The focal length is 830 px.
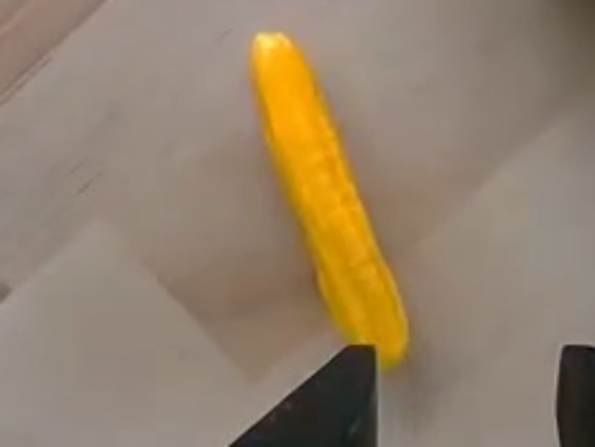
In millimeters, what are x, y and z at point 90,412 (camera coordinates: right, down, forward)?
(-40, 38, 170)

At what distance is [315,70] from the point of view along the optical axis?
0.545 ft

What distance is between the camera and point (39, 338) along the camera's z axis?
0.554ft

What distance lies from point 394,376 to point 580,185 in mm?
56

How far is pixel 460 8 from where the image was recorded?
0.543 ft

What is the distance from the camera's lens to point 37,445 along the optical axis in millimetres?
170

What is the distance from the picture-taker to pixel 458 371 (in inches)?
6.68

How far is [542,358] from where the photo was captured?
170 mm

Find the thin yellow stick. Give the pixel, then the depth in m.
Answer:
(325, 195), 0.155 m

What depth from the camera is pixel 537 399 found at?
6.71 inches

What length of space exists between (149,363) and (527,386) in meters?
0.078

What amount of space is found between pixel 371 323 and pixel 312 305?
16 millimetres

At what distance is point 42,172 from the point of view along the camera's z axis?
0.167 meters

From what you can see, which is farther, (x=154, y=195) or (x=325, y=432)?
(x=154, y=195)

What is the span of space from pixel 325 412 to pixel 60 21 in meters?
0.111

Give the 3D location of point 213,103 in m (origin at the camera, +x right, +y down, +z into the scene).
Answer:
(-0.016, -0.023, 0.166)

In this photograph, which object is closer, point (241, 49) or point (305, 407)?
point (305, 407)
